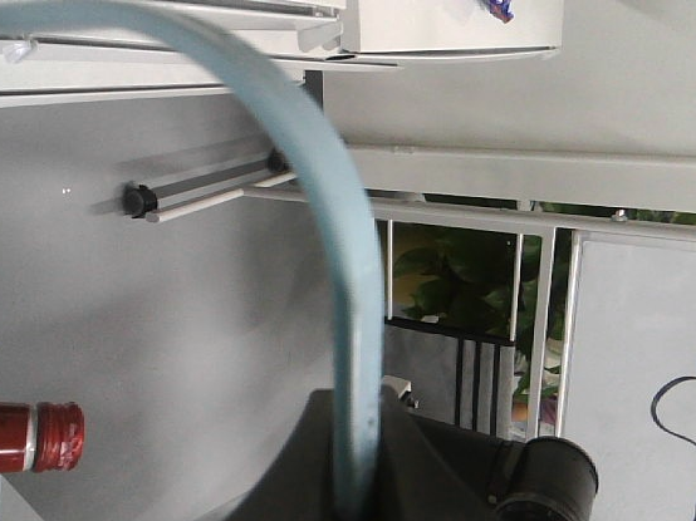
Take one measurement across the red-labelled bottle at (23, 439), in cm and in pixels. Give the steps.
True size ≈ 2.6 cm
Opposite edges: (23, 404), (23, 470)
Apparent size = 470 - 404 = 66 px
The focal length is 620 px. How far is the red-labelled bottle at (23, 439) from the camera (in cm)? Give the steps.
Depth = focal length × true size / apparent size = 620 × 2.6 / 66 = 24.4 cm
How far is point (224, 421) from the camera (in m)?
1.617
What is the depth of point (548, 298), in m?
1.219
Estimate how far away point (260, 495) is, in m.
0.079
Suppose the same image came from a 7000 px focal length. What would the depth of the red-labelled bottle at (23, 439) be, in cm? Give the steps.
Depth = focal length × true size / apparent size = 7000 × 2.6 / 66 = 275.8 cm
